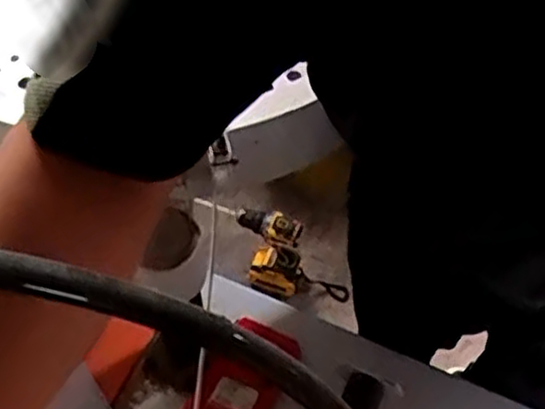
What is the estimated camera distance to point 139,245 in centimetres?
40.7

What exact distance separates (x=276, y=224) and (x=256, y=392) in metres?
0.585

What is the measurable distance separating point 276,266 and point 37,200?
125.4cm

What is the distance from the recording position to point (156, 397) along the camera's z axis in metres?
0.920

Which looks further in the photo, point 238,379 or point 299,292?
point 299,292

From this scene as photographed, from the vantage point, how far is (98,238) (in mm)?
387

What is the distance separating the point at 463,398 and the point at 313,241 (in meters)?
0.803

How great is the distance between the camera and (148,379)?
918mm

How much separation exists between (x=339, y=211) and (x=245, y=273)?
284 millimetres

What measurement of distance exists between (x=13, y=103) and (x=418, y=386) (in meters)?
0.601

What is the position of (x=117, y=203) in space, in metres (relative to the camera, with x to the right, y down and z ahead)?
(-0.084, -0.001, 0.384)

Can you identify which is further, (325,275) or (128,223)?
(325,275)

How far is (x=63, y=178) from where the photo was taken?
361mm

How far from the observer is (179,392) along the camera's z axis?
3.035ft

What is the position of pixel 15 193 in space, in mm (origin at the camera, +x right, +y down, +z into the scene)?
(-129, -5, 356)

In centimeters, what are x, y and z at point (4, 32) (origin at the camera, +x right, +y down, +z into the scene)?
(-31.7, -20.3, 83.9)

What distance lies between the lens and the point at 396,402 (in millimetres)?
882

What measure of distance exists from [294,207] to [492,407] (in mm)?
791

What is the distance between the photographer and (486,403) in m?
0.919

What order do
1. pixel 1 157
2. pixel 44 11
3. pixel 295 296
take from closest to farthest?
pixel 1 157 < pixel 44 11 < pixel 295 296

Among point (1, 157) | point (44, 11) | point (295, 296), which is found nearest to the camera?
point (1, 157)

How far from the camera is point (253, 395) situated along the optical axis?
2.983 feet
